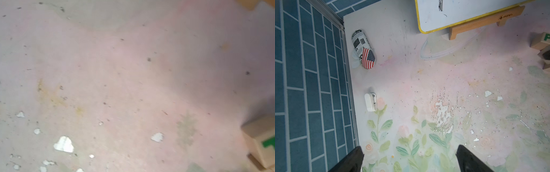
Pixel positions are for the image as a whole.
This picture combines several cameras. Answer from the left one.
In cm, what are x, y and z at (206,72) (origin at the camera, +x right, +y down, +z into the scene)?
(6.7, -1.2, 16.7)

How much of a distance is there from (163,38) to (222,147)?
0.386ft

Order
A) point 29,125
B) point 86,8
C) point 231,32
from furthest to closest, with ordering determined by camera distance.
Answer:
1. point 29,125
2. point 86,8
3. point 231,32

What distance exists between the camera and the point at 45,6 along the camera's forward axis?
0.19 m

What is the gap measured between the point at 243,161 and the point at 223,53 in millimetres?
104

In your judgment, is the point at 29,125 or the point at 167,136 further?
the point at 29,125

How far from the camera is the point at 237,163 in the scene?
0.17m

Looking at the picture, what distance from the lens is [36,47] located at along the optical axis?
192mm

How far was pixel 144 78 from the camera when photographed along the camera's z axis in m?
0.18

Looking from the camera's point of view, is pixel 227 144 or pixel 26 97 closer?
pixel 227 144

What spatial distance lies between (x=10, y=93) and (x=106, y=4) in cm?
13.0

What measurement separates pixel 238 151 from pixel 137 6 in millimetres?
165

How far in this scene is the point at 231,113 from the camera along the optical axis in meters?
0.17

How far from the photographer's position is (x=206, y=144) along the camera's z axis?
0.17m

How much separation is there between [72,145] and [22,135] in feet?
0.18

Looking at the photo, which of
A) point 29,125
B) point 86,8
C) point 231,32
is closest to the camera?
point 231,32

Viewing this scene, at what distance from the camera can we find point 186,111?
6.84 inches

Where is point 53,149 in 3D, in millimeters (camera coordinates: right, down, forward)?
(-88, 64, 200)

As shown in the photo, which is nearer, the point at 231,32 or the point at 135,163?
the point at 231,32

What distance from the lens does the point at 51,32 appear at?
188 millimetres

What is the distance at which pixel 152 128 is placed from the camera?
18.1 centimetres

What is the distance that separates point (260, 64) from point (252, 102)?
3.4 cm

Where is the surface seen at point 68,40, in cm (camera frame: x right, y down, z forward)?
(-6.5, -4.0, 18.6)
